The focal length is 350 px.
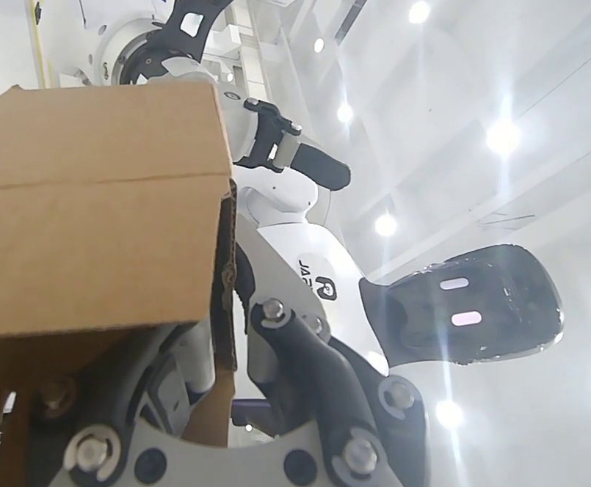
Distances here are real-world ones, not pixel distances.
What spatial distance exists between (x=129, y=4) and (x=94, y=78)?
0.215 feet

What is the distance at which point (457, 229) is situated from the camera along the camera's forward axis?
168.06 inches

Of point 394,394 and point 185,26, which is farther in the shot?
point 185,26

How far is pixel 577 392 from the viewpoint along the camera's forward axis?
10.474ft

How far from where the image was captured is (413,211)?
4636 millimetres

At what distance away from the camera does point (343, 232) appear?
17.247ft

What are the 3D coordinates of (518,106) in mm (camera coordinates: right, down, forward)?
(2194, -1352, 3712)

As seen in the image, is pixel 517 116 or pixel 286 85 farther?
pixel 286 85

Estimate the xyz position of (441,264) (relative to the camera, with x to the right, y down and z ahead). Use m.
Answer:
(0.230, 0.032, 0.609)

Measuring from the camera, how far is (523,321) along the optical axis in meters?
0.53

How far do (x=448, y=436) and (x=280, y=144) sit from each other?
4.60m

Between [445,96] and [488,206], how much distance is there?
135.4 cm

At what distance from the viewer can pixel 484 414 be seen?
377.6 cm

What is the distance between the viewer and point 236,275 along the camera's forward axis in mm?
111

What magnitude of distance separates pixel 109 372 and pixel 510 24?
15.615 ft

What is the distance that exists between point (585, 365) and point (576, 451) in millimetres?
715

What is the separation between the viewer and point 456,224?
4.27m

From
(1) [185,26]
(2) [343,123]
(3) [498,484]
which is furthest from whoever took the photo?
(2) [343,123]

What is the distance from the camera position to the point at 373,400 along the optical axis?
0.08 metres

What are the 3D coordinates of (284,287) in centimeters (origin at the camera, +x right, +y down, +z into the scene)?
(-0.3, 1.2, 10.3)

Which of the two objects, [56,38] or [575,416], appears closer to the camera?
[56,38]

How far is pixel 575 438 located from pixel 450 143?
2985mm

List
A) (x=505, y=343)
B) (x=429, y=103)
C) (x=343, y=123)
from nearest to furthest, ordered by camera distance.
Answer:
1. (x=505, y=343)
2. (x=429, y=103)
3. (x=343, y=123)
